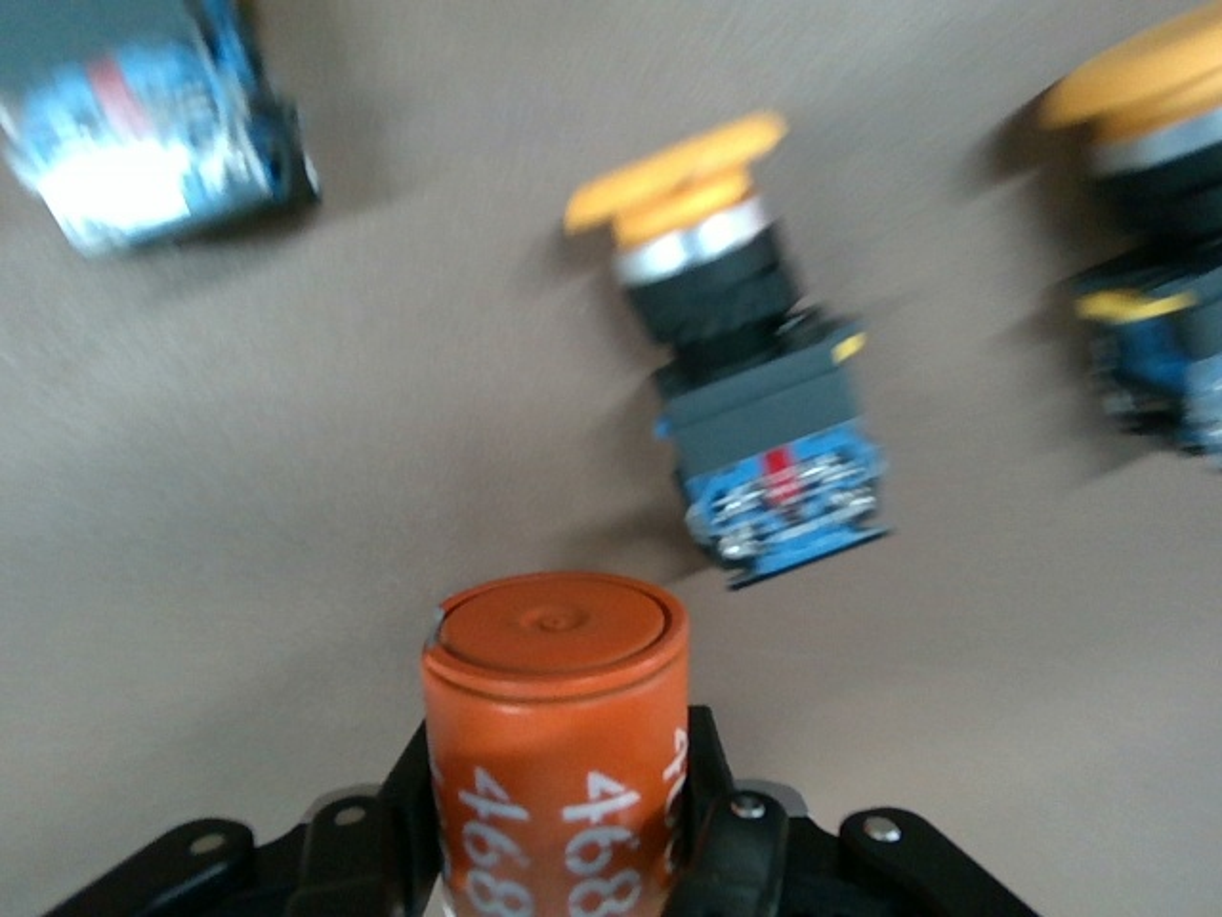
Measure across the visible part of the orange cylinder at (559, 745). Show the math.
Physical size ≈ 4.2 cm
Opposite edges: (430, 745), (686, 745)
Size in pixels = 686 - 430 = 256 px
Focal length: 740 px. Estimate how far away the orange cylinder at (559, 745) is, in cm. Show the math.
Distance = focal length · physical size / size in pixels = 740 · 4.2 / 256 = 12.1 cm
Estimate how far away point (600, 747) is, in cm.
11.0
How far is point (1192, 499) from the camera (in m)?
0.170
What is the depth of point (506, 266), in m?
0.148
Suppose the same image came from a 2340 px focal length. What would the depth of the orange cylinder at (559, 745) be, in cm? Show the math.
Distance = focal length · physical size / size in pixels = 2340 · 4.2 / 256 = 38.4 cm
